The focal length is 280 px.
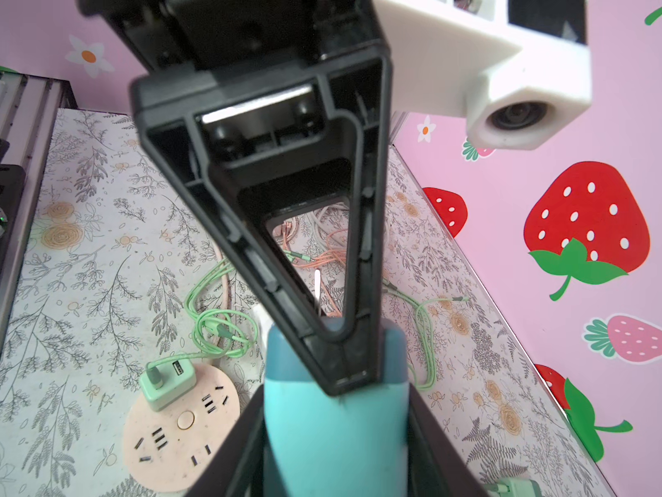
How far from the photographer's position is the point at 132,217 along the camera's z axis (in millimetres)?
402

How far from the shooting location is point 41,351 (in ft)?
0.951

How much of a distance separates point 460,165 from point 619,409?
49.5 cm

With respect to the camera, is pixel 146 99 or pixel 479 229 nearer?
pixel 146 99

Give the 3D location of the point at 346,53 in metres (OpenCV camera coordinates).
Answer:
(0.004, -0.042, 0.064)

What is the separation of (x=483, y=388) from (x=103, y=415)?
500 millimetres

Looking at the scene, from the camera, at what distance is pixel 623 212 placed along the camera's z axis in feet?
1.359

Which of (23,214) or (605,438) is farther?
(605,438)

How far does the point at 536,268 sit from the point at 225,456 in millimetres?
619

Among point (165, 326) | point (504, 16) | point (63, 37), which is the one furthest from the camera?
point (63, 37)

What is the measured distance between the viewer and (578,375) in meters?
0.477

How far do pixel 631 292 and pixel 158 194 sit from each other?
0.739 metres

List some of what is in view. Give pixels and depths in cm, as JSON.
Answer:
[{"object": "plug", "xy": [333, 425], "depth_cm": 7.5}]

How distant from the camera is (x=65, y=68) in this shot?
1.579ft

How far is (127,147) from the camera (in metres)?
0.467

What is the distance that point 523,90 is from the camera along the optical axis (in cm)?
8.3

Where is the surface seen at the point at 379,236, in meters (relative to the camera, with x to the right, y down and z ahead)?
(0.013, -0.003, 0.076)

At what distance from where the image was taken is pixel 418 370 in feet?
1.391
